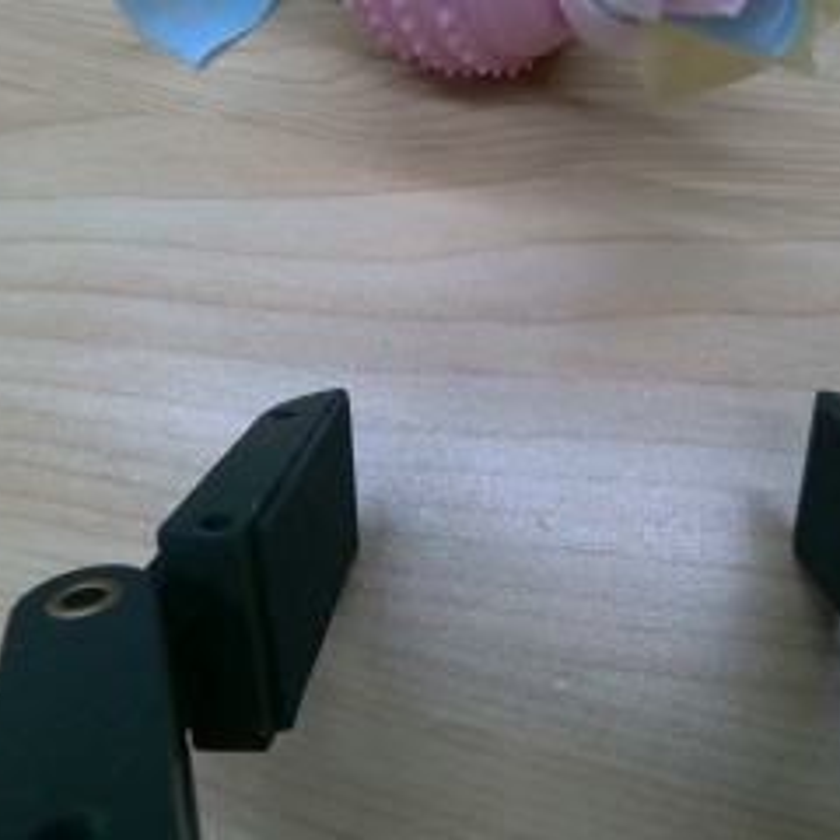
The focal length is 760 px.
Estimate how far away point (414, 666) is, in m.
0.098
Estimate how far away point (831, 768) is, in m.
0.092
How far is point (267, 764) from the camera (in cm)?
9.2
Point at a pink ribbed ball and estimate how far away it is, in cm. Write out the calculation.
Pixel: (463, 36)
Edges: (376, 38), (568, 38)
Apparent span = 568 − 376 = 192 px
True span ≈ 3.6 cm
Distance = focal length × true span ÷ apparent span = 760 × 3.6 ÷ 192 = 14.2 cm
